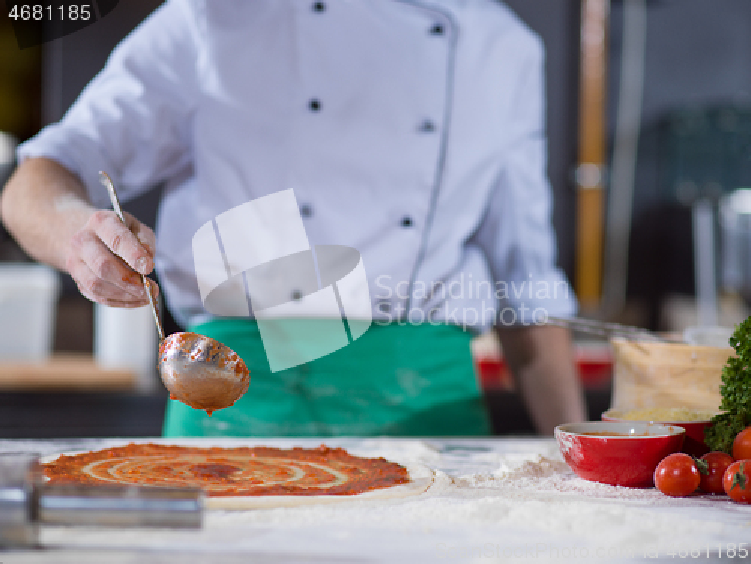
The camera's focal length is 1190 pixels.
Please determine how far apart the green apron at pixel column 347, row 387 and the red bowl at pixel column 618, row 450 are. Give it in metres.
Roughly 0.443 m
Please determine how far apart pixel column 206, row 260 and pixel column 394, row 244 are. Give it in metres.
Roughly 0.237 m
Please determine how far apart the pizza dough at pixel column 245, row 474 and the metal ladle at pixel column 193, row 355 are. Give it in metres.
Roughly 0.128 m
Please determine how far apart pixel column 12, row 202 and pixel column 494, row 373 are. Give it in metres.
Roughly 0.906 m
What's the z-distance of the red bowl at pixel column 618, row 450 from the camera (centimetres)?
Roughly 109.1 cm
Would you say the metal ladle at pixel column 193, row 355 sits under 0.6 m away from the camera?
Nope
